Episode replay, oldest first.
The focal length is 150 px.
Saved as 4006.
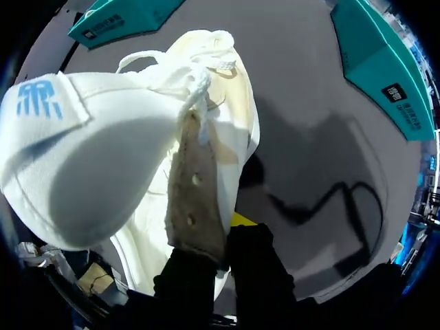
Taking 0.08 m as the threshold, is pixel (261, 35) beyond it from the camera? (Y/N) Y
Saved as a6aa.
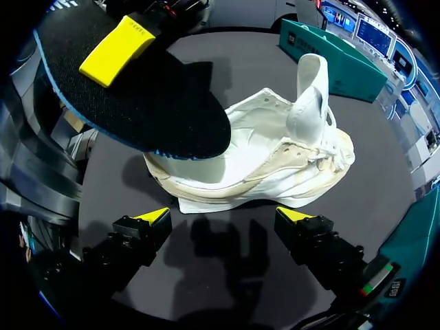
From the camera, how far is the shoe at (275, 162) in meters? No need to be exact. roughly 0.10 m
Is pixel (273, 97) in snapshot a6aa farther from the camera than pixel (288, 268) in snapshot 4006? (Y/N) N
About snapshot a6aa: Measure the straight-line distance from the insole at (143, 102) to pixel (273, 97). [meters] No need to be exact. roughly 0.11 m
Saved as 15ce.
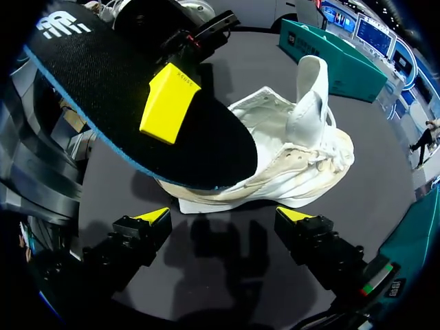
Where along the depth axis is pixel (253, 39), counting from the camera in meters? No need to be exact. roughly 0.51 m
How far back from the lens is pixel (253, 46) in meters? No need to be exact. roughly 0.45 m
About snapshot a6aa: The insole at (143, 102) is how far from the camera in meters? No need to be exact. roughly 0.06 m
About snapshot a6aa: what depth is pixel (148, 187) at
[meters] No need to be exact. roughly 0.20 m
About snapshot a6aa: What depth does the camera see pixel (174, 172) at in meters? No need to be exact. roughly 0.11 m
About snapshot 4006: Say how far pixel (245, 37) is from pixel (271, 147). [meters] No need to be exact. roughly 0.20 m
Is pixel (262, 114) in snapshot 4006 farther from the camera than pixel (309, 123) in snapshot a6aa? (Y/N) Y
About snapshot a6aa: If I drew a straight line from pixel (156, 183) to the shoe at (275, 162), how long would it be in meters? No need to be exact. roughly 0.18 m
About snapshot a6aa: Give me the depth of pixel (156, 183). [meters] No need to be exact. roughly 0.21 m
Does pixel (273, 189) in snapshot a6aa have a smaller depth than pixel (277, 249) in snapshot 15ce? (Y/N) Y
